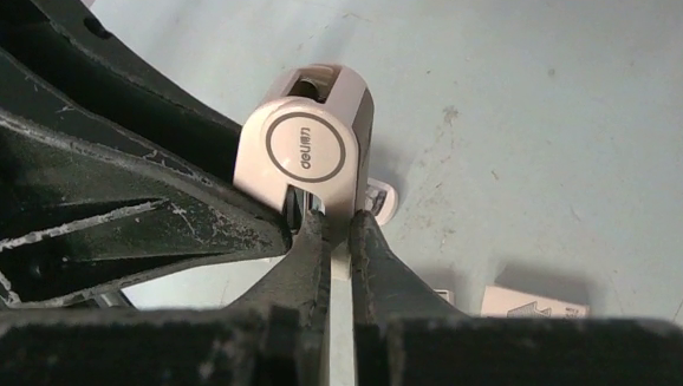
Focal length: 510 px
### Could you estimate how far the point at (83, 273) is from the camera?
roughly 15.2 cm

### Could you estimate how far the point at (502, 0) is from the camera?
roughly 35.8 cm

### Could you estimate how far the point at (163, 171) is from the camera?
roughly 13.2 cm

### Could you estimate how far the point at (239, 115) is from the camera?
roughly 44.6 cm

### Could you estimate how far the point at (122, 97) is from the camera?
roughly 15.1 cm

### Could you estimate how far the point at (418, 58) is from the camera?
roughly 37.8 cm

